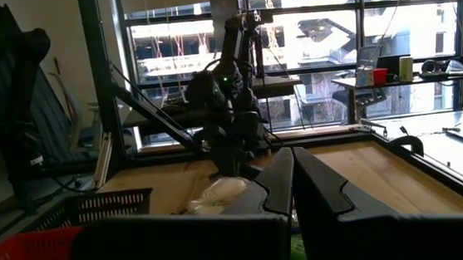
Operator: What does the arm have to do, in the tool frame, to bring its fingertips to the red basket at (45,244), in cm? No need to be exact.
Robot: left 31 cm, down 24 cm, forward 18 cm
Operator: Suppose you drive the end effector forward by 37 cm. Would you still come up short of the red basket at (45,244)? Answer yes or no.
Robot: no
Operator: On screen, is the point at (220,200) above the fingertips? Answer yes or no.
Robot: no
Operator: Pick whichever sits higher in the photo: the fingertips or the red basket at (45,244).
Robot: the fingertips
